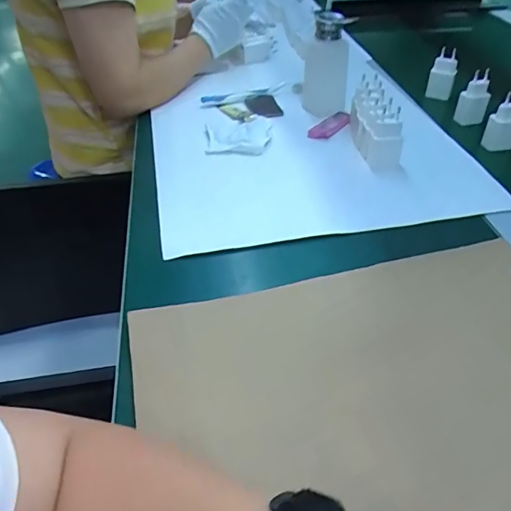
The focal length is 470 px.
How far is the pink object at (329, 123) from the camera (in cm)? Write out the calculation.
Edge pixels: (311, 138), (348, 114)
Actual size: about 6.7 cm
Apparent size = sqrt((348 - 311)^2 + (138 - 114)^2) = 44 px
Distance = focal length * actual size / apparent size = 470 * 6.7 / 44 = 71.6 cm
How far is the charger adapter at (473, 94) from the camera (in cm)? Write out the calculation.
Edge pixels: (487, 68), (468, 125)
Actual size: about 9.6 cm
Apparent size = sqrt((487 - 468)^2 + (125 - 68)^2) = 60 px
Distance = focal length * actual size / apparent size = 470 * 9.6 / 60 = 75.2 cm
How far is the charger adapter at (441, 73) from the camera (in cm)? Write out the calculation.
Edge pixels: (454, 48), (442, 100)
Actual size: about 9.5 cm
Apparent size = sqrt((454 - 442)^2 + (100 - 48)^2) = 53 px
Distance = focal length * actual size / apparent size = 470 * 9.5 / 53 = 84.2 cm
